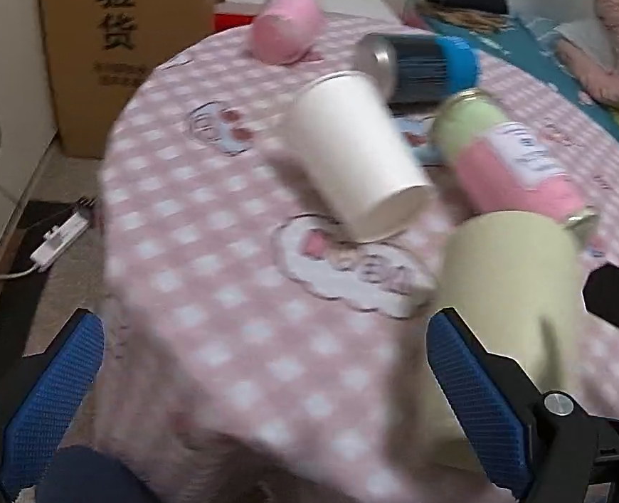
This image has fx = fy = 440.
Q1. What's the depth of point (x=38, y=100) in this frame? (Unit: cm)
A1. 99.5 centimeters

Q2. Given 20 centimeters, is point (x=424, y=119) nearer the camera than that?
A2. no

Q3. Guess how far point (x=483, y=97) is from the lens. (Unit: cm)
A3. 29.0 centimeters

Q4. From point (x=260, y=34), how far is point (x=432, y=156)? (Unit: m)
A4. 0.195 meters

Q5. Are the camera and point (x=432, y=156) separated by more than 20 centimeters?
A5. yes

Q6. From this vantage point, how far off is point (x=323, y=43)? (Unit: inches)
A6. 17.7 inches

